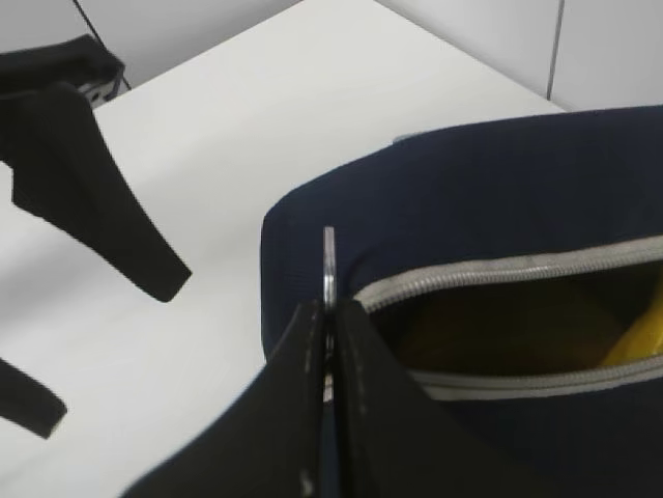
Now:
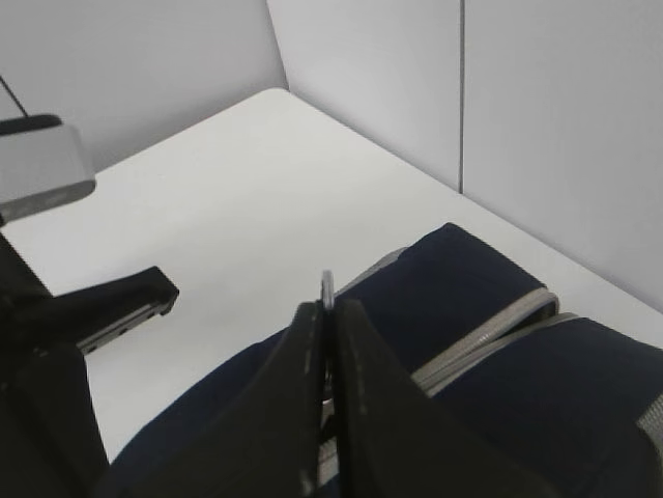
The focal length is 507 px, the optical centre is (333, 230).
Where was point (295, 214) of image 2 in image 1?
[360, 121]
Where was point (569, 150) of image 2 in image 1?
out of view
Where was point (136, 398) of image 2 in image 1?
[194, 297]
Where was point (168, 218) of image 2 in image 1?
[227, 123]
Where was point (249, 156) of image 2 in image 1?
[311, 60]
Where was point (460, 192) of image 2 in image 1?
[547, 98]
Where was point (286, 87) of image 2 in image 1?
out of view
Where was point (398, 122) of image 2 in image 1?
[481, 19]
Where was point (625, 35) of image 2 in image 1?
out of view
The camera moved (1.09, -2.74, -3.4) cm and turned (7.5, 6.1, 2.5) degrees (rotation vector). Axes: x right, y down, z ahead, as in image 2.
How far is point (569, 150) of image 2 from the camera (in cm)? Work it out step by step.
Same point in image 1: out of view, so can't triangulate
Estimated depth ≈ 43.6 cm
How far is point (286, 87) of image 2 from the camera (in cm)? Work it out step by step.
Same point in image 1: out of view, so can't triangulate
Estimated depth ≈ 92.2 cm
